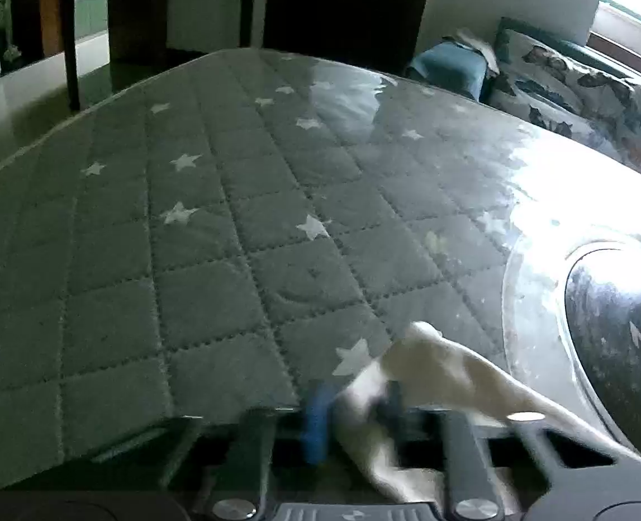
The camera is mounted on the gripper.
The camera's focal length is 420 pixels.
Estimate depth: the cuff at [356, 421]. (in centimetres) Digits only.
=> 14.9
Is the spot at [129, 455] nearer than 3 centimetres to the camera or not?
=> No
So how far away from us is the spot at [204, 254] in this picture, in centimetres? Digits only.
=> 24.2
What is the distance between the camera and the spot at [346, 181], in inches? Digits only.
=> 12.5
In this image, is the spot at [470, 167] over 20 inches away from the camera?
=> No
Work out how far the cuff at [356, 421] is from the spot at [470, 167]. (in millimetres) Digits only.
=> 291
